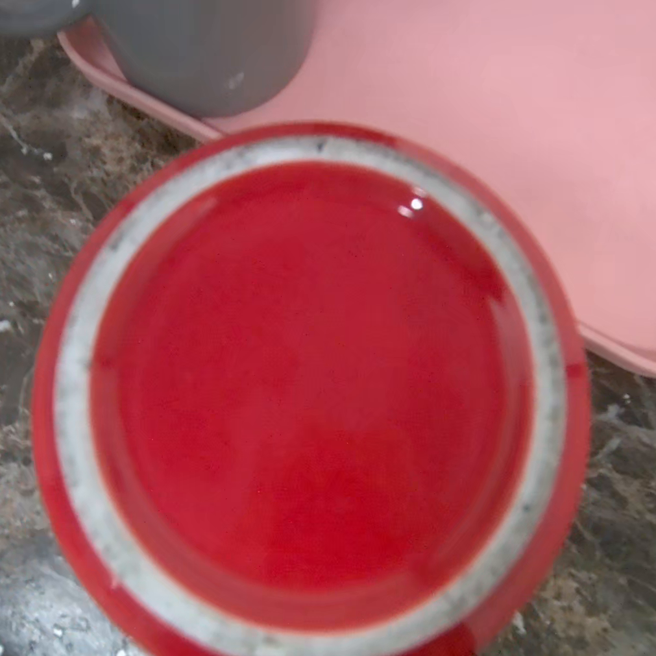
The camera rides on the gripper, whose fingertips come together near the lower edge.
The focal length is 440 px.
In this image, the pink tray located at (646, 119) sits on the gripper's right.
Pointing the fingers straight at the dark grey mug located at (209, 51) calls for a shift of 34 millimeters to the left and 112 millimeters up.
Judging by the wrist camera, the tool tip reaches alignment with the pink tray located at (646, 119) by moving up.
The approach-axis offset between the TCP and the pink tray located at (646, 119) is 122 millimeters.
